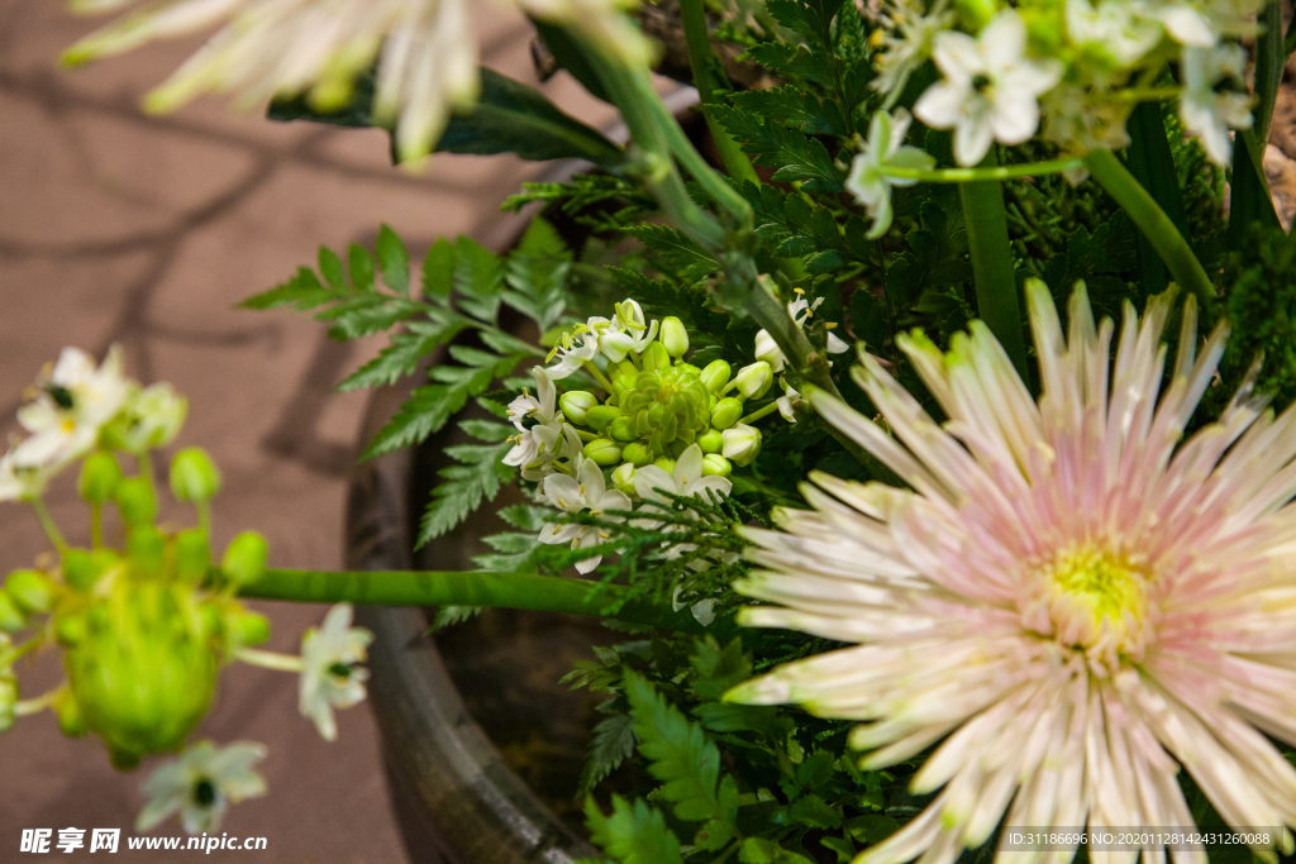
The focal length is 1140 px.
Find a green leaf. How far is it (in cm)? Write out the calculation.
Location: (673, 752)
Edges: (629, 669), (711, 817)
Apparent size = sqrt((711 - 629)^2 + (817 - 669)^2) = 169 px
True size: about 3.6 cm
Depth = focal length * true size / apparent size = 1140 * 3.6 / 169 = 24.3 cm
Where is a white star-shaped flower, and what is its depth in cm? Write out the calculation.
Location: (986, 87)
Edges: (954, 157), (1024, 23)
Apparent size = sqrt((1024 - 954)^2 + (157 - 23)^2) = 151 px
True size: about 2.4 cm
Depth = focal length * true size / apparent size = 1140 * 2.4 / 151 = 18.1 cm
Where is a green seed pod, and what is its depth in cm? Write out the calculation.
Location: (144, 667)
Edges: (128, 764), (157, 581)
Apparent size = sqrt((157 - 128)^2 + (764 - 581)^2) = 185 px
True size: about 2.8 cm
Depth = focal length * true size / apparent size = 1140 * 2.8 / 185 = 17.3 cm
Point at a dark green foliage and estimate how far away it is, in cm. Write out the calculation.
Location: (480, 123)
Edges: (275, 100), (623, 152)
Apparent size = sqrt((623 - 275)^2 + (152 - 100)^2) = 352 px
True size: about 5.9 cm
Depth = focal length * true size / apparent size = 1140 * 5.9 / 352 = 19.1 cm
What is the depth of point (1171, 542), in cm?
23.6
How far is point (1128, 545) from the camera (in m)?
0.241
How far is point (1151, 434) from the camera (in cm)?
23.1
